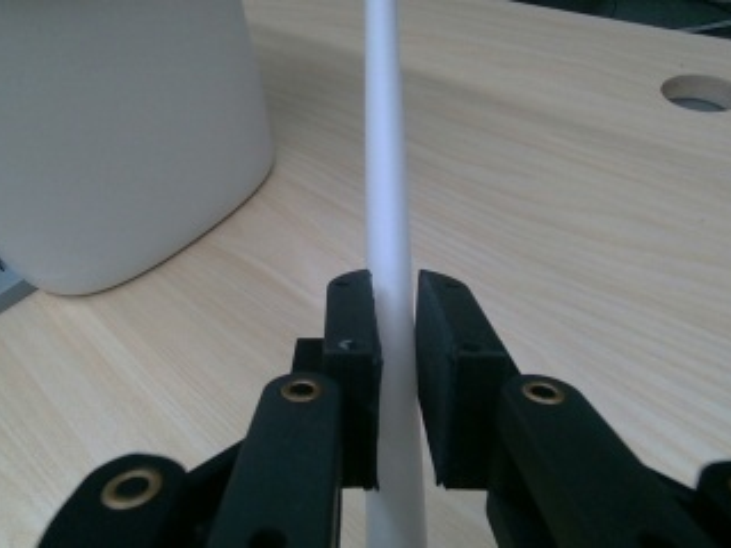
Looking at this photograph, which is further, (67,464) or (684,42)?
(684,42)

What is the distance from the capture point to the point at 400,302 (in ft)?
0.33

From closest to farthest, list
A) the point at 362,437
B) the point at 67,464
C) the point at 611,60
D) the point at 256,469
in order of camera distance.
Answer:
the point at 256,469, the point at 362,437, the point at 67,464, the point at 611,60

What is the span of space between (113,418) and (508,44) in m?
0.39

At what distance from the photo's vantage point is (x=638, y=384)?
8.35 inches

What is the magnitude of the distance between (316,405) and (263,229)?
238 mm

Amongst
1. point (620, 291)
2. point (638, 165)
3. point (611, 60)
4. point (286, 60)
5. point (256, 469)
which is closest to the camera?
point (256, 469)

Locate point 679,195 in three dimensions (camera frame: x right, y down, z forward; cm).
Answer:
(17.4, -4.4, 28.1)

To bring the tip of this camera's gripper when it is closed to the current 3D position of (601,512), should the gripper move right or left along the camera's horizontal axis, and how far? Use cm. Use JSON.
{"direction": "right", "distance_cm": 1.9}

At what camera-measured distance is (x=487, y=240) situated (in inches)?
10.69

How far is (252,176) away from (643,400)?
0.24 metres

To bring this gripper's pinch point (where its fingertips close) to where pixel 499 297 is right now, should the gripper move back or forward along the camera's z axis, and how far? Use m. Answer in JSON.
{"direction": "forward", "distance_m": 0.134}

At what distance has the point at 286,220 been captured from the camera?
0.30m

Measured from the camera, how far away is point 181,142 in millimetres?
250

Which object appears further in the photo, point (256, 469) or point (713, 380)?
point (713, 380)

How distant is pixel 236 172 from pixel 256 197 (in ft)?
0.09

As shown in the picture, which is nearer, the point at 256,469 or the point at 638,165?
the point at 256,469

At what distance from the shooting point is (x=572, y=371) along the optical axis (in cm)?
21.8

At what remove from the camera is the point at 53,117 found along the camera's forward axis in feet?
0.66

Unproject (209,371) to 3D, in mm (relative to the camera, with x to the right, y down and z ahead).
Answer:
(-75, 46, 233)

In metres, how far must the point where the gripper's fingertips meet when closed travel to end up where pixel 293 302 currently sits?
0.15

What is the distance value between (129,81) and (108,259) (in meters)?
0.10

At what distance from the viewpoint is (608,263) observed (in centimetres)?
25.5

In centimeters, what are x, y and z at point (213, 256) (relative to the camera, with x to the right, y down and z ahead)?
(-8.8, -1.0, 28.3)

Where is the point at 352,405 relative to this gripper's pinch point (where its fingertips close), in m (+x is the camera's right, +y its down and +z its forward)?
(-0.006, 0.013, -0.038)

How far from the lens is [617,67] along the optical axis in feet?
1.22

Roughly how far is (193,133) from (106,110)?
0.152ft
